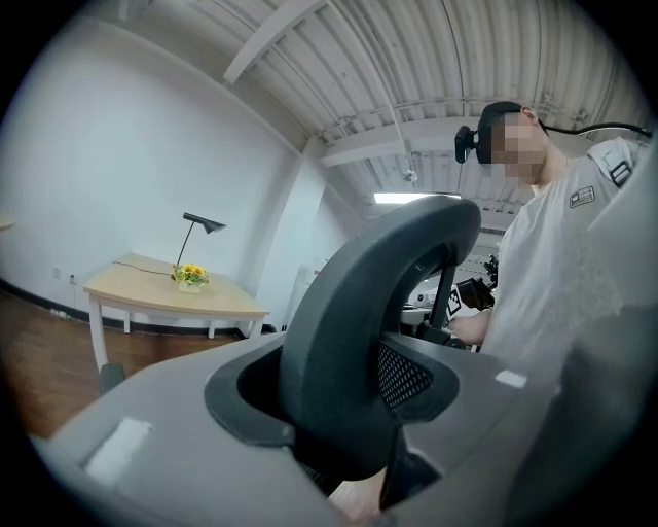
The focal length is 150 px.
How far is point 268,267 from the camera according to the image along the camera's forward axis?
1.661m

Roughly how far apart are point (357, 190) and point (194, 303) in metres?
3.203

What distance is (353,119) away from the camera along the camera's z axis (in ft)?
4.778

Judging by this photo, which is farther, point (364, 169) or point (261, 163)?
point (364, 169)

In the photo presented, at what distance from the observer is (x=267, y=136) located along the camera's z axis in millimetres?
1519

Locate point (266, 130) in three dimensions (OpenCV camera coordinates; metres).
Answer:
(-0.783, -1.572, 1.481)

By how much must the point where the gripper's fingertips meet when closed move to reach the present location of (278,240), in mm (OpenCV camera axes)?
(-612, -269, 1594)

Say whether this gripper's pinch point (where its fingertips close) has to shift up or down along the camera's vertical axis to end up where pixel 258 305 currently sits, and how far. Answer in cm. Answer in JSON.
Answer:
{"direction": "down", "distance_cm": 25.9}

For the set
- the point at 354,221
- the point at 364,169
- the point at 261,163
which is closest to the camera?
the point at 261,163

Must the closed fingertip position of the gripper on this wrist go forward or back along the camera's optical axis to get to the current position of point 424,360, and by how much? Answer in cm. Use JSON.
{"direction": "back", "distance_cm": 5.1}

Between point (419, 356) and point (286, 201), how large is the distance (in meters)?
1.897

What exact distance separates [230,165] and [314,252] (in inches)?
67.43

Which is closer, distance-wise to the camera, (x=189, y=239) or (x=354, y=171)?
(x=189, y=239)

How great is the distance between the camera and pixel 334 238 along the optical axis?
9.695 feet

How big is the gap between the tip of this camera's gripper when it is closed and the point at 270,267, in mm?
1714

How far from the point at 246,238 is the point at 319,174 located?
51.47 inches

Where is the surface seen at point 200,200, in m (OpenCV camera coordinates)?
(-1.244, -0.565, 1.171)

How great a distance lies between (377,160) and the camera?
2.054 m

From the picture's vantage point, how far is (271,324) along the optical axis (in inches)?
68.21

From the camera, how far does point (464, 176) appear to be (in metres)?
1.657

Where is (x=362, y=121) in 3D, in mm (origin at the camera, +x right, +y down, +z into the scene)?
(377, -1656, 1486)

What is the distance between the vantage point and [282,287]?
185.4cm

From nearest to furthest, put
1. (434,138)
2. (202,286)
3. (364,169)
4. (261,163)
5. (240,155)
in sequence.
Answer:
(202,286), (434,138), (240,155), (261,163), (364,169)

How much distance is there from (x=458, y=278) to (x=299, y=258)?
4216mm

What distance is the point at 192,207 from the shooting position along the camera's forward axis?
3.692 ft

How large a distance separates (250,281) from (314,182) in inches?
59.96

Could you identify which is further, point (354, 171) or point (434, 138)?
point (354, 171)
